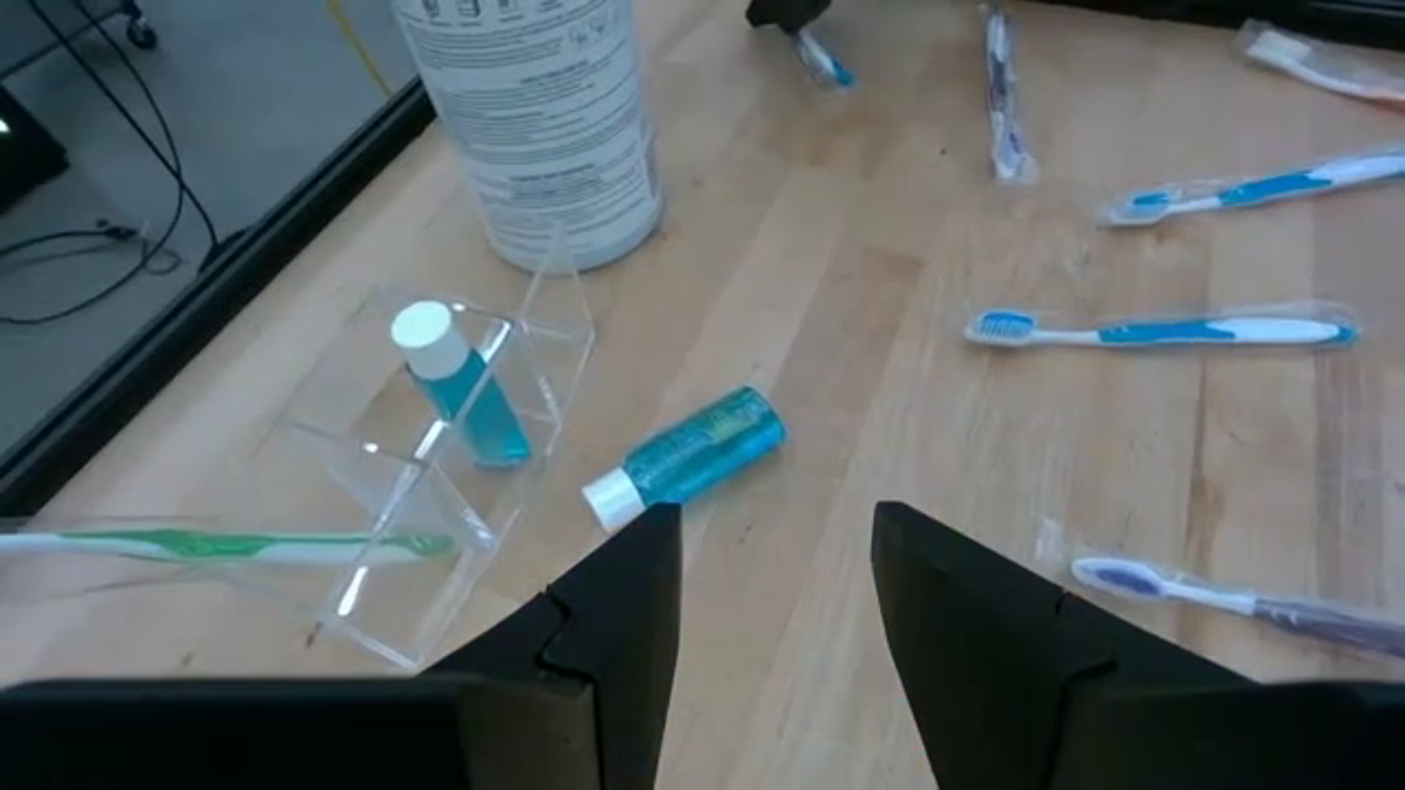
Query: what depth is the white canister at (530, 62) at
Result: 29.3 cm or so.
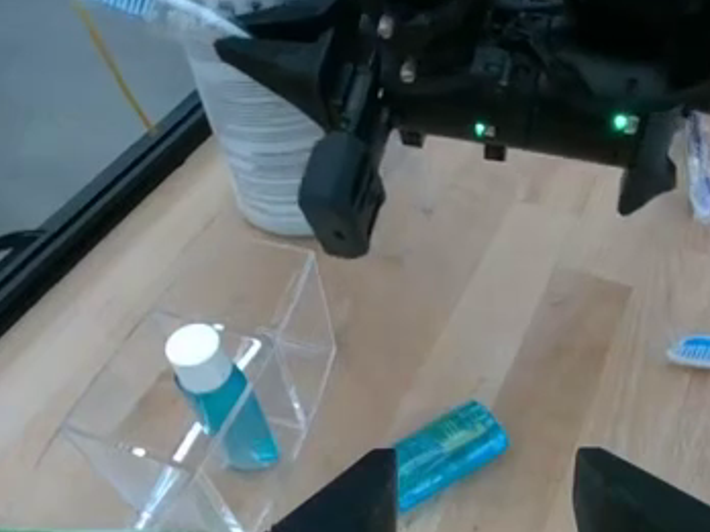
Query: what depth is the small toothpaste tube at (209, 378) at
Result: 27.1 cm or so.
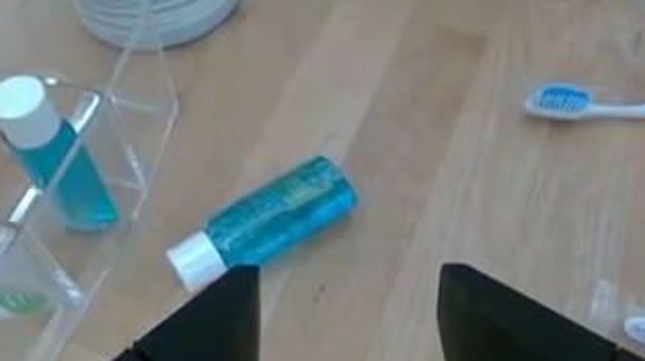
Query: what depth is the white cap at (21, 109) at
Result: 25.3 cm or so.
